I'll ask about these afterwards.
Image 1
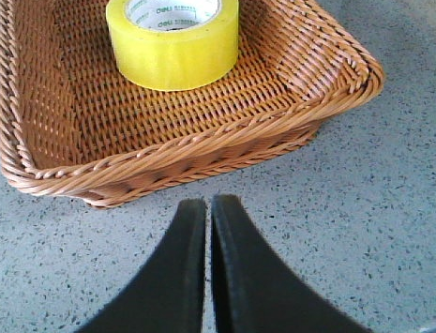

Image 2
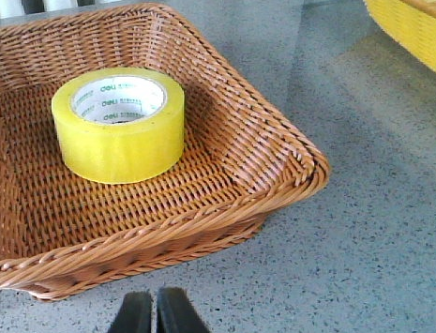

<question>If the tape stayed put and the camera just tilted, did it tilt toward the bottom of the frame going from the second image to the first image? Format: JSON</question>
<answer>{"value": "yes"}</answer>
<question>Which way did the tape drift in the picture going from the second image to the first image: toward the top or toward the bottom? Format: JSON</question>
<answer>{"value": "toward the top"}</answer>
